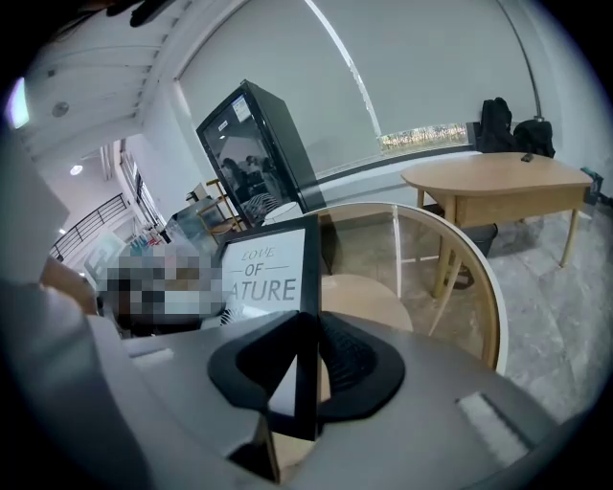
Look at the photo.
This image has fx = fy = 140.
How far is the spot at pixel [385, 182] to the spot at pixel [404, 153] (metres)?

It's about 0.381 metres.

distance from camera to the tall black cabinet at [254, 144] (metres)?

Estimated at 0.520 metres.

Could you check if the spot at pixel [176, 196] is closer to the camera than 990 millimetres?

nope

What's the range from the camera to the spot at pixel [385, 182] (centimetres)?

About 87.3 centimetres from the camera.

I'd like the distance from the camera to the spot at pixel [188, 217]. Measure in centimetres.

121.7 centimetres, roughly.

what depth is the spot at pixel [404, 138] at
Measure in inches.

The spot at pixel [404, 138] sits about 32.2 inches away.

